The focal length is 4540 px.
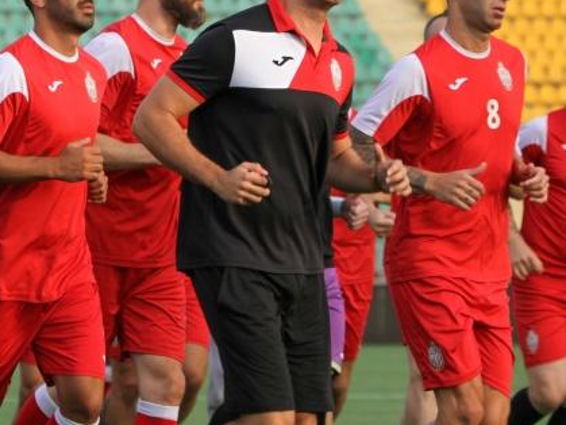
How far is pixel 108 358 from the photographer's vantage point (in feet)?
65.6

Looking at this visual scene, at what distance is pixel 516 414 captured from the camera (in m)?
22.1

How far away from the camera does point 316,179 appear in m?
14.6

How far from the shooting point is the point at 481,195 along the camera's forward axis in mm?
15277

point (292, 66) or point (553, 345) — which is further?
point (553, 345)

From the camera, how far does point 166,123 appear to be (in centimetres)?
1404

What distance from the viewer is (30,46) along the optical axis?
51.1ft

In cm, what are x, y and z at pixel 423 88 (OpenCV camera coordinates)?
(49, -43, 1597)

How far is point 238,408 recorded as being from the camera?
14175 millimetres

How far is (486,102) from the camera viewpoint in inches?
633

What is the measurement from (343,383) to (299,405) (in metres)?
7.64

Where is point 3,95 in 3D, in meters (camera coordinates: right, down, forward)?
(-0.94, -0.39, 15.20)

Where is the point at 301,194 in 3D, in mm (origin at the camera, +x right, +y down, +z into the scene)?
(60, -58, 14425)

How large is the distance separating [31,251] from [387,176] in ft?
4.78

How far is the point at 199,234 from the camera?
14.4 m

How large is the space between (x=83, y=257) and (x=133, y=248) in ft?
7.75

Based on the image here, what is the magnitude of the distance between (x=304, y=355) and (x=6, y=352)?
136 centimetres

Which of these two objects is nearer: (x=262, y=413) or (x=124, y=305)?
(x=262, y=413)

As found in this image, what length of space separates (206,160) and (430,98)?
2.25 meters

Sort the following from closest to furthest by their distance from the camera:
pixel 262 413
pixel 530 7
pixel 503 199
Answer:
pixel 262 413
pixel 503 199
pixel 530 7

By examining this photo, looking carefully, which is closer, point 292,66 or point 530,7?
point 292,66

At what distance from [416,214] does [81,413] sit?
148cm

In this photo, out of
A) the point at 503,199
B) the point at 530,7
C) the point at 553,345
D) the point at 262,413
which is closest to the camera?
the point at 262,413
